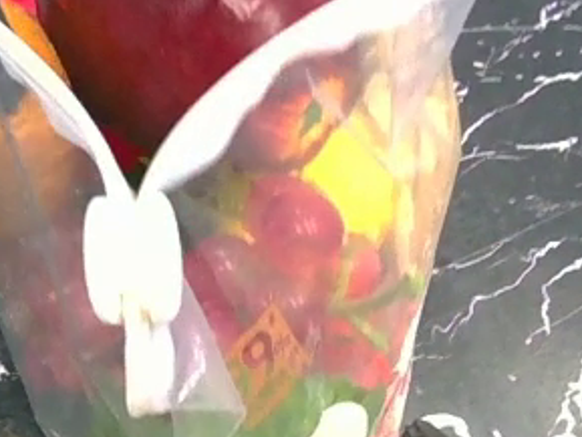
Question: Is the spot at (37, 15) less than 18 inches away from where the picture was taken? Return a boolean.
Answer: True

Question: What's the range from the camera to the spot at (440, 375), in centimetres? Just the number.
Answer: 36

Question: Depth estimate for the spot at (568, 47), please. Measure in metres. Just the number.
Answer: 0.43

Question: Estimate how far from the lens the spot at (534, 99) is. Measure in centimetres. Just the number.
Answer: 42

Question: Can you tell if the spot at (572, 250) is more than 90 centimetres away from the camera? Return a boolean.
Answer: False

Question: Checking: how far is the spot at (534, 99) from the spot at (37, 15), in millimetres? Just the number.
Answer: 268

